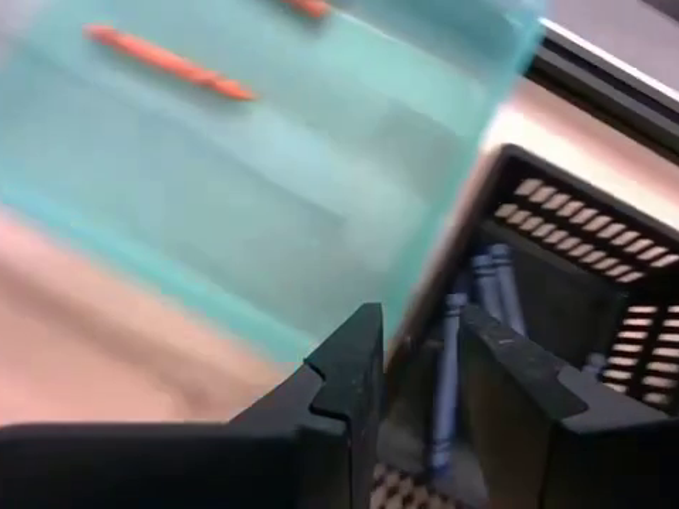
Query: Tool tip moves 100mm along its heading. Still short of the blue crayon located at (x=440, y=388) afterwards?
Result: No.
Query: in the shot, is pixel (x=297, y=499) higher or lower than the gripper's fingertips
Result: Lower.
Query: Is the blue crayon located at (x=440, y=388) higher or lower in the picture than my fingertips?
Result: Lower.
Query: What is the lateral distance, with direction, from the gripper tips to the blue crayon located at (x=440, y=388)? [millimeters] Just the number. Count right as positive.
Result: 15
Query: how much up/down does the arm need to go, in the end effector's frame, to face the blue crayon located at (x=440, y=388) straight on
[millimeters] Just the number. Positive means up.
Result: -79
